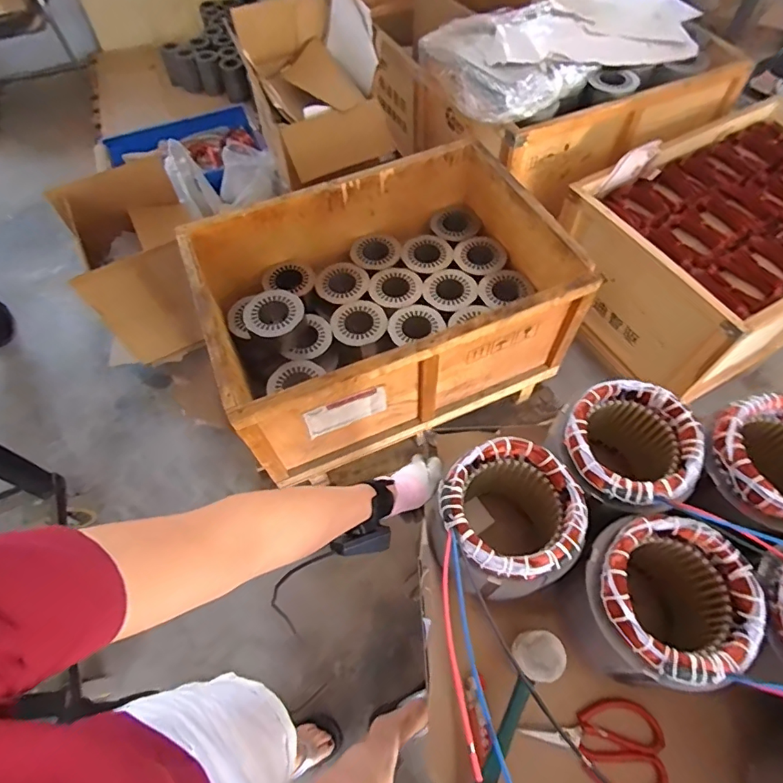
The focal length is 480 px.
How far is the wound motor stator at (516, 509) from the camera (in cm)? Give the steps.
Opposite edges: (506, 436), (506, 600)
Physical size ≈ 18.9 cm
Apparent size = 600 - 436 = 164 px
Distance from the camera = focal length × physical size / apparent size = 480 × 18.9 / 164 = 55.3 cm
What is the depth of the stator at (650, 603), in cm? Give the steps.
Opposite edges: (560, 602), (765, 602)
Physical size ≈ 21.1 cm
Apparent size = 765 - 560 = 205 px
Distance from the camera = focal length × physical size / apparent size = 480 × 21.1 / 205 = 49.4 cm
